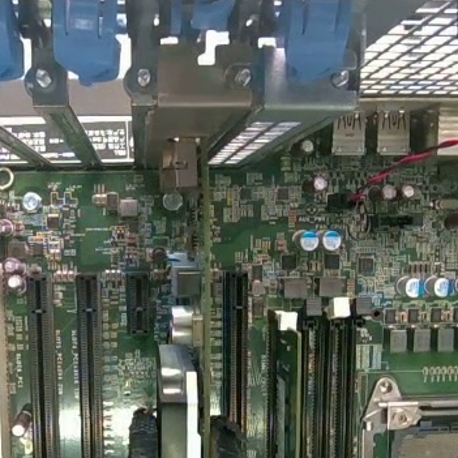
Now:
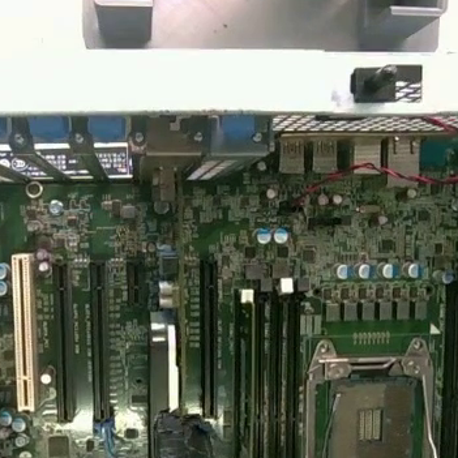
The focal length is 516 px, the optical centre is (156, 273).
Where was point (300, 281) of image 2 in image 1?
[359, 301]
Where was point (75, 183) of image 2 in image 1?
[57, 169]
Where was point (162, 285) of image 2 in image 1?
[176, 311]
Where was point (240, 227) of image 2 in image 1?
[277, 229]
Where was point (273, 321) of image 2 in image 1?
[320, 352]
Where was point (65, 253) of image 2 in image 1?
[45, 263]
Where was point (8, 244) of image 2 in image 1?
out of view
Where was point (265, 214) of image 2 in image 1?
[309, 211]
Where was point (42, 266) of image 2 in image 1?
[12, 281]
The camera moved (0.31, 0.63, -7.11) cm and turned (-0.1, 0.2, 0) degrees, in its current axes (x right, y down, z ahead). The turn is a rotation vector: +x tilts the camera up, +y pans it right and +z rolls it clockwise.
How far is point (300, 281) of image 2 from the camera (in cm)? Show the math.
Match in image 1: (359, 301)
Lens distortion: small
With the camera's turn undone = (359, 301) rotated by (0.1, -0.2, 0) degrees = (357, 300)
Shift in x = 357 - 300 = 57 px
Pixels from centre = 357 - 156 = 201 px
Depth = (focal length * move right - pixels from centre * move ahead) / shift = (516 * 0.31 - 201 * (-7.11)) / 57 = (159.96 - (-1429.11)) / 57 = 1589.07 / 57 = 27.9 cm
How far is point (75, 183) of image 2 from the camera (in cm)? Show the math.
Match in image 1: (57, 169)
Lens distortion: small
With the camera's turn undone = (57, 169) rotated by (0.1, -0.2, 0) degrees = (55, 168)
Shift in x = 55 - 75 = -20 px
Pixels from centre = 55 - 156 = -101 px
Depth = (focal length * move right - pixels from centre * move ahead) / shift = (516 * 0.31 - (-101) * (-7.11)) / (-20) = (159.96 - 718.11) / (-20) = -558.15 / (-20) = 27.9 cm
